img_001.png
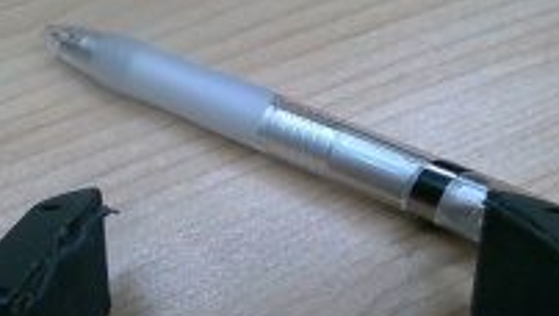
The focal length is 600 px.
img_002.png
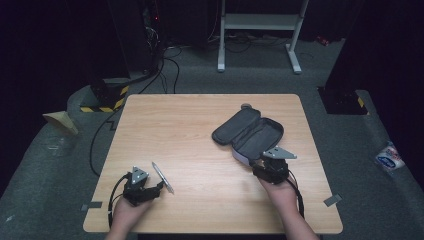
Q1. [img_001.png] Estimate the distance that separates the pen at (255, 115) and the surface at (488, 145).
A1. 0.049 m

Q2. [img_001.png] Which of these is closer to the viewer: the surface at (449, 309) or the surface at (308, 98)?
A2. The surface at (449, 309)

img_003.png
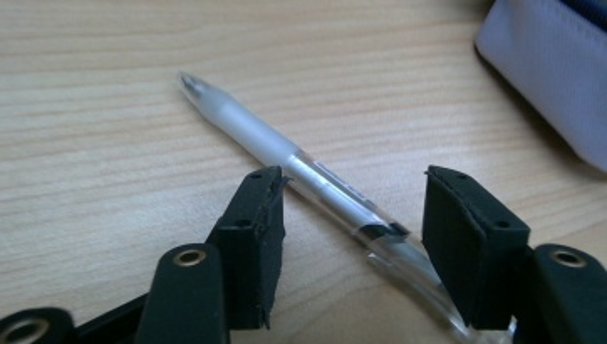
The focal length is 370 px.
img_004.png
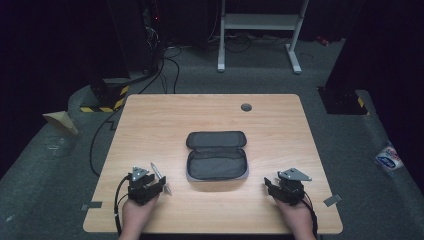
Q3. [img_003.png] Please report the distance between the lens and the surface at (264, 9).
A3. 0.170 m

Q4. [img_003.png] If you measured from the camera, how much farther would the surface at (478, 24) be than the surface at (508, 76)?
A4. 0.032 m

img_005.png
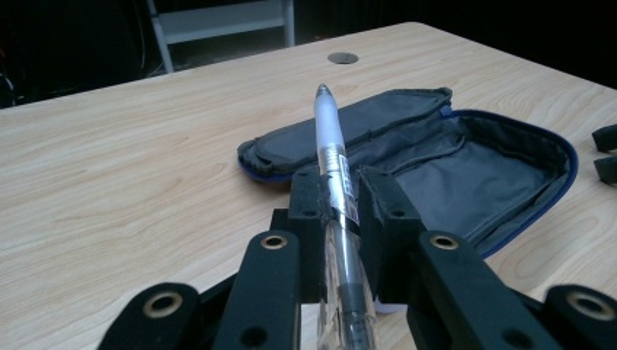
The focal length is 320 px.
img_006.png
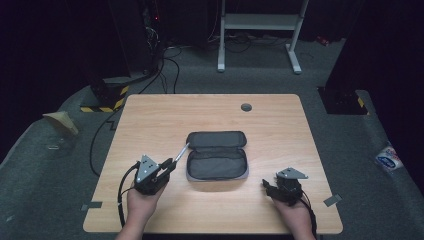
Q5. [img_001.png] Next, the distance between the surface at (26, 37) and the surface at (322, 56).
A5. 0.069 m

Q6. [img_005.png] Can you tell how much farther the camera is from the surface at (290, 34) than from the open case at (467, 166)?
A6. 1.551 m

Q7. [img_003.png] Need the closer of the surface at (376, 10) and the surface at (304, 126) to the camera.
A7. The surface at (304, 126)

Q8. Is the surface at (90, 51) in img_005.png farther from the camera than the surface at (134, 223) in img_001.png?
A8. Yep

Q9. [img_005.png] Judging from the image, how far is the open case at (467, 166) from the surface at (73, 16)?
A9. 1.438 m

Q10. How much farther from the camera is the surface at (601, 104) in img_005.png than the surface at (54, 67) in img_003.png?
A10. 0.259 m

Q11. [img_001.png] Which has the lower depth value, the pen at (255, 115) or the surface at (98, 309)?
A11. The surface at (98, 309)

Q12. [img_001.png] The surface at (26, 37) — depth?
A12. 0.138 m

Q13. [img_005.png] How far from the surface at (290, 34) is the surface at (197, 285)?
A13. 1.858 m

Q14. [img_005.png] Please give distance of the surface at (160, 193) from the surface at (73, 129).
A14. 0.168 m

